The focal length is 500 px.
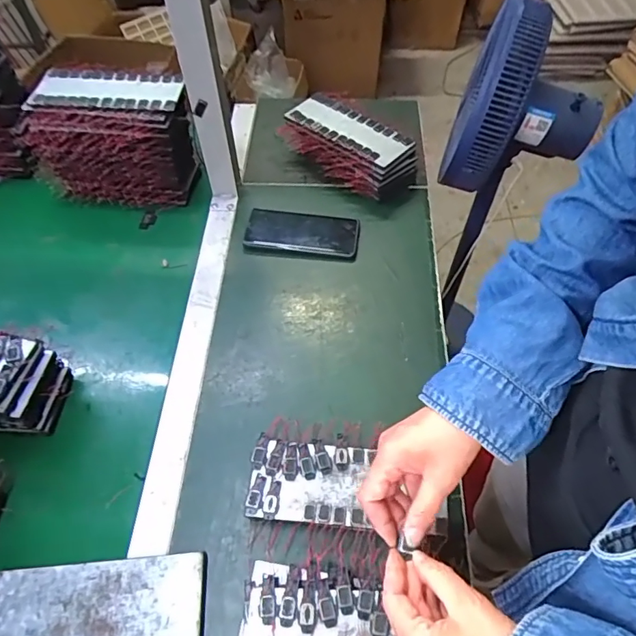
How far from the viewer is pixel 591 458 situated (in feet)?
1.128

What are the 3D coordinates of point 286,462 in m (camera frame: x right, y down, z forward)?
(-0.033, 0.151, 0.515)

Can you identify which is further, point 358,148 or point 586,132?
point 586,132

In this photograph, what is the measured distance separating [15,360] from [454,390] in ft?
1.434

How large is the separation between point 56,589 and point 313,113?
70.9 cm

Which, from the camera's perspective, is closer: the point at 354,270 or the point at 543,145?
the point at 354,270

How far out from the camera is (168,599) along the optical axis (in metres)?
0.462

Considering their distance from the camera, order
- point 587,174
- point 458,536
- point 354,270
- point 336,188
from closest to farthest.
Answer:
point 587,174, point 458,536, point 354,270, point 336,188

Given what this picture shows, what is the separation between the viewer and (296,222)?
738mm

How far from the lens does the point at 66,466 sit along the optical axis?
55.9 cm

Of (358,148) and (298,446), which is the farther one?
(358,148)

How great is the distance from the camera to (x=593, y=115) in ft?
2.719

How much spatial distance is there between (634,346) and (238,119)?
0.767m

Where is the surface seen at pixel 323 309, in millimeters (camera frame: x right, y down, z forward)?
(7, -12, 662)

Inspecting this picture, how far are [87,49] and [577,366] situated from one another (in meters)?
2.076

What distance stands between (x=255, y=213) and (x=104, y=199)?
24.2 centimetres

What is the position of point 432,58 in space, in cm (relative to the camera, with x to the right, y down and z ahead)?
(53.8, -121.6, 237.5)

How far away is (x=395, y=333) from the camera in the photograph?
0.647m

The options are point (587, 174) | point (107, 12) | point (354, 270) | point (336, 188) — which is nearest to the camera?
point (587, 174)

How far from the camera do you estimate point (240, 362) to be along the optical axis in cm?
62.4

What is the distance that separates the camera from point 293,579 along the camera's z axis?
0.444 m

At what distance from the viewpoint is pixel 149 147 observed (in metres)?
0.698

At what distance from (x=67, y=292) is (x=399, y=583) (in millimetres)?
582
